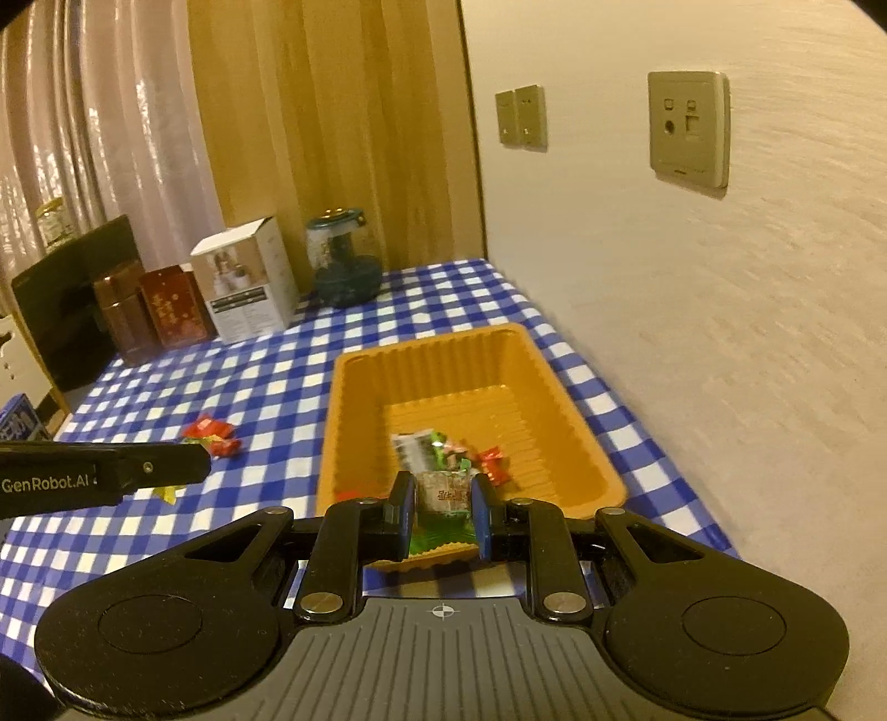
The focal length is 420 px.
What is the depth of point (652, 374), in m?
0.364
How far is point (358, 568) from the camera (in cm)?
6.8
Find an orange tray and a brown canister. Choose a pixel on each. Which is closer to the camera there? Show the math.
Orange tray: at (485, 386), depth ≈ 48.1 cm
Brown canister: at (118, 294), depth ≈ 60.3 cm
Compare the depths: 48.1 < 60.3
Answer: orange tray
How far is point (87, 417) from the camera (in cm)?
54.4
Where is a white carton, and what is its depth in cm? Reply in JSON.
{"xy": [241, 266], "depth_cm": 61.0}
